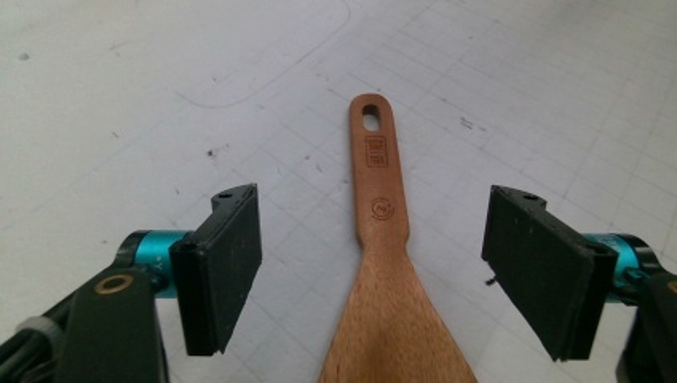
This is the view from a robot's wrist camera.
Of the spot at pixel (190, 358) and the spot at pixel (15, 224), the one nearer the lens is the spot at pixel (190, 358).
The scene depth at the spatula seen at (382, 264) is 6 in.
In this image, the depth of the spot at pixel (18, 106) is roughly 8 in.
Looking at the spot at pixel (562, 96) and the spot at pixel (227, 160), what sits nearer the lens is the spot at pixel (227, 160).
The spot at pixel (245, 133) sits 8 in from the camera.
